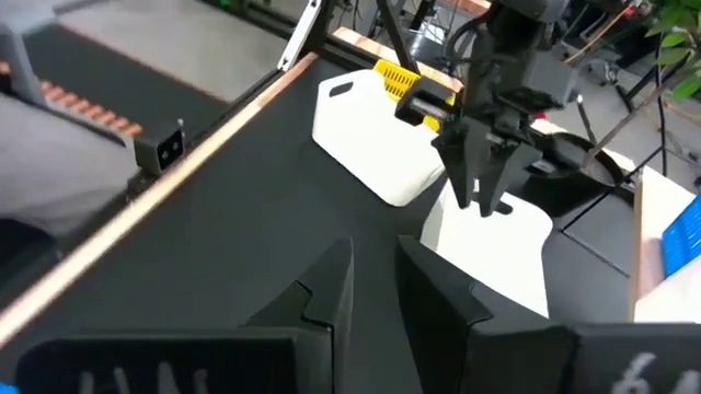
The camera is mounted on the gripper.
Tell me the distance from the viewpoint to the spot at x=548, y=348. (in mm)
43 mm
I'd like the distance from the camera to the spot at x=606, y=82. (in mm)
3346 mm
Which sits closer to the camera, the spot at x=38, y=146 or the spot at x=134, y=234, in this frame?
The spot at x=134, y=234
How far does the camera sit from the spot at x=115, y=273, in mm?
328 mm
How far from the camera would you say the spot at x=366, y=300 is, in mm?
387 mm
